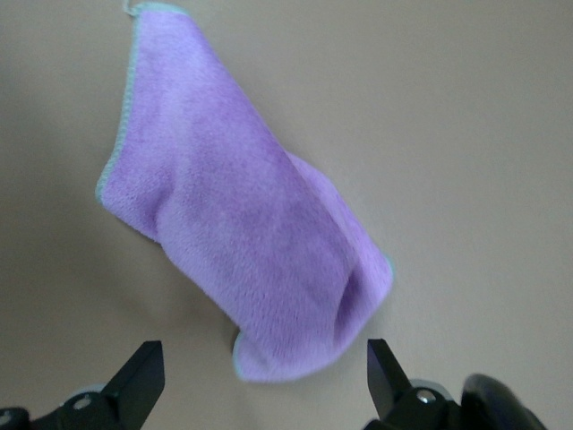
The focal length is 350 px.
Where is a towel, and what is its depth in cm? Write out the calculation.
Position in the image: (198, 175)
Edges: (127, 81), (342, 352)
Size in pixels = √((342 - 127)² + (352 - 81)²) = 346 px
Actual size ≈ 21.1 cm
Distance from the camera = focal length · actual size / size in pixels = 350 · 21.1 / 346 = 21.3 cm
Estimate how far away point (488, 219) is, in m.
0.217
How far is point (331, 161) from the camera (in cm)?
21.7
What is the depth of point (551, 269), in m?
0.217
